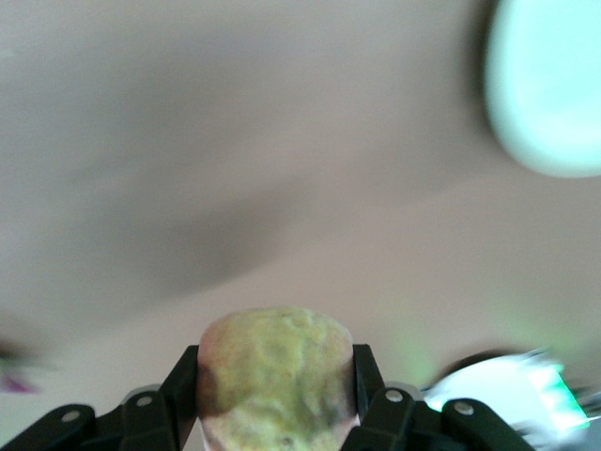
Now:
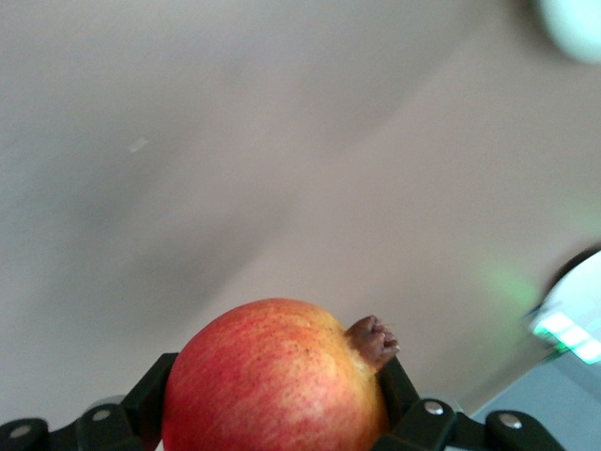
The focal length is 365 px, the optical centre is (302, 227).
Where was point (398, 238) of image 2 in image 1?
[284, 267]
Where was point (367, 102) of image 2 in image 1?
[275, 114]
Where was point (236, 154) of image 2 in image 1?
[112, 111]
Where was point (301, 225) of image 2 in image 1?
[176, 214]
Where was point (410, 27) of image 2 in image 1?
[341, 53]
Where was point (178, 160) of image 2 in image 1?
[43, 91]
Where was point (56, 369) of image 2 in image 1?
out of view
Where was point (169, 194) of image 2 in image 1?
[26, 123]
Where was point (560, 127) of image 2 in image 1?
[487, 222]
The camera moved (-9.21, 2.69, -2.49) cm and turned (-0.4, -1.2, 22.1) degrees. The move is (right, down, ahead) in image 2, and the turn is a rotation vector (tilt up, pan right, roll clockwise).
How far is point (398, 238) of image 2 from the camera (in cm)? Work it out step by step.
Same point in image 1: (284, 267)
Lens distortion: small
With the camera's turn undone = (284, 267) rotated by (0.4, 1.2, -22.1) degrees = (307, 267)
Disparity in x = 307 - 398 = -91 px
Pixels from centre = 307 - 302 = 5 px
Depth = (focal length * move right - pixels from centre * move ahead) / disparity = (365 * (-9.21) - 5 * (-2.49)) / (-91) = (-3361.65 - (-12.45)) / (-91) = -3349.2 / (-91) = 36.8 cm
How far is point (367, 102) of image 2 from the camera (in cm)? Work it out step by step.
Same point in image 1: (275, 114)
Lens distortion: small
With the camera's turn undone = (275, 114) rotated by (0.4, 1.2, -22.1) degrees = (241, 129)
Disparity in x = 241 - 367 = -126 px
Pixels from centre = 241 - 302 = -61 px
Depth = (focal length * move right - pixels from centre * move ahead) / disparity = (365 * (-9.21) - (-61) * (-2.49)) / (-126) = (-3361.65 - 151.89) / (-126) = -3513.54 / (-126) = 27.9 cm
